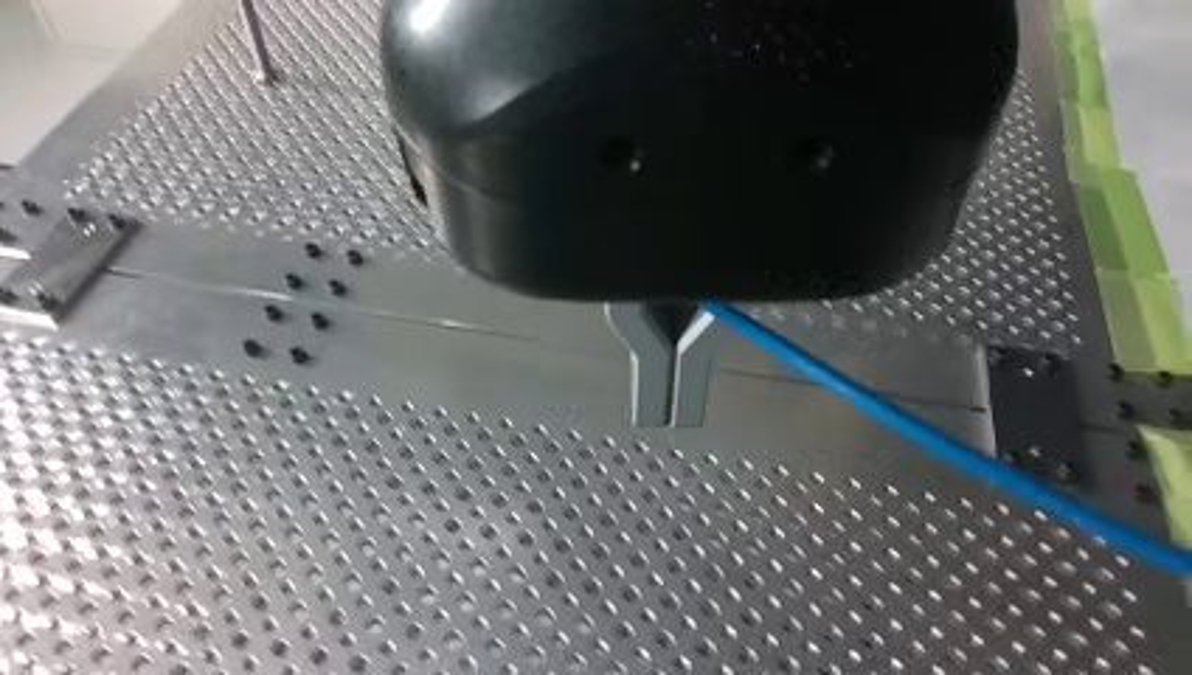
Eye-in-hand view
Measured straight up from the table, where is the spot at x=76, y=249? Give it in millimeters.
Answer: about 0 mm
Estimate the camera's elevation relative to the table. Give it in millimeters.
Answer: about 406 mm
